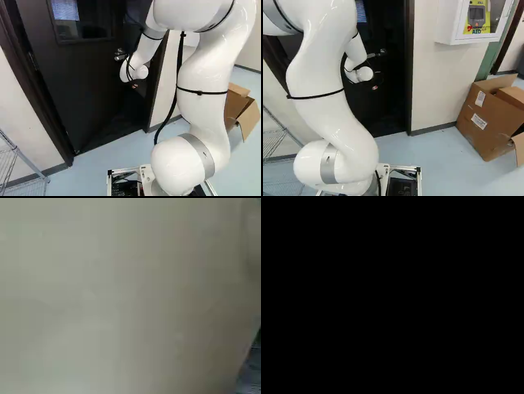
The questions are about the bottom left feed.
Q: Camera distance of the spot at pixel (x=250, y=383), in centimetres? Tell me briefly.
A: Looking through the camera, the spot at pixel (x=250, y=383) is about 120.6 centimetres away.
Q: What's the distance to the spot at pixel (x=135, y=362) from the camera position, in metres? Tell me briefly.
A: Along the camera's viewing axis, the spot at pixel (x=135, y=362) is 0.496 metres out.
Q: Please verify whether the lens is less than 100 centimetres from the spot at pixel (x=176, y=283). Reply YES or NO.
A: YES
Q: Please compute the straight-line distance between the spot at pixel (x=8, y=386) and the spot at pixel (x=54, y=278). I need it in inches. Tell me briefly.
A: The spot at pixel (x=8, y=386) and the spot at pixel (x=54, y=278) are 8.5 inches apart.
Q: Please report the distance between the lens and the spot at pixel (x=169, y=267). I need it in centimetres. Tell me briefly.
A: The spot at pixel (x=169, y=267) appears at a camera distance of 40.3 centimetres.
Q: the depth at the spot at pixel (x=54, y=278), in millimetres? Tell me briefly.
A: From where the picture was taken, the spot at pixel (x=54, y=278) is about 355 millimetres away.
